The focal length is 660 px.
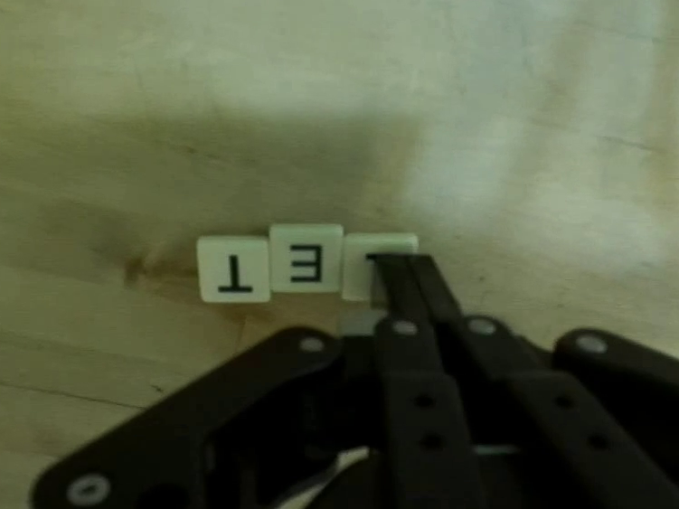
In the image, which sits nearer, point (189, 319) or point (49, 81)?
point (49, 81)

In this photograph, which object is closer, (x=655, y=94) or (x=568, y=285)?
(x=655, y=94)

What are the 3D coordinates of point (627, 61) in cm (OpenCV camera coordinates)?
(6.4, -4.3, 15.3)

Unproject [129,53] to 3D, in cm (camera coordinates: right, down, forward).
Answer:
(-4.8, -4.6, 14.6)

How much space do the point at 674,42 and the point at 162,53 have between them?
11.3cm

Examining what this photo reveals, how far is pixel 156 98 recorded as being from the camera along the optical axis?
0.496ft

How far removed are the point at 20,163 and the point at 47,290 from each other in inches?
1.49

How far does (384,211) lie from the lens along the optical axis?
16.9cm

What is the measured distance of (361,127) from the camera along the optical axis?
0.158 m

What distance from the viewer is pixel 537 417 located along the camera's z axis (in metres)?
0.097

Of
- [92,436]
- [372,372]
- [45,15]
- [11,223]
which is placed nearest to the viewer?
[372,372]

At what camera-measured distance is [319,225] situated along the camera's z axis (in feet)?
0.555

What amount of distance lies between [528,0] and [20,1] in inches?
4.34

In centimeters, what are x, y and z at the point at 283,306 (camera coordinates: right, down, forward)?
(-1.6, 1.4, 18.3)

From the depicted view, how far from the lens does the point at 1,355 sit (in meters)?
0.187

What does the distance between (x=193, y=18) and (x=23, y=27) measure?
0.038 metres

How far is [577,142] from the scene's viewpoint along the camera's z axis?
0.163m

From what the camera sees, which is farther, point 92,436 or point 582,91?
point 92,436

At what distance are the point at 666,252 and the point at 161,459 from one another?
0.144 meters

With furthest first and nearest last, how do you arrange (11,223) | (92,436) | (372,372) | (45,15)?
(92,436) > (11,223) > (45,15) > (372,372)

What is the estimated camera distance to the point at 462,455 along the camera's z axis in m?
0.088

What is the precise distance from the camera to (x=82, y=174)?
0.160 metres

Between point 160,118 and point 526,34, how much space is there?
85mm
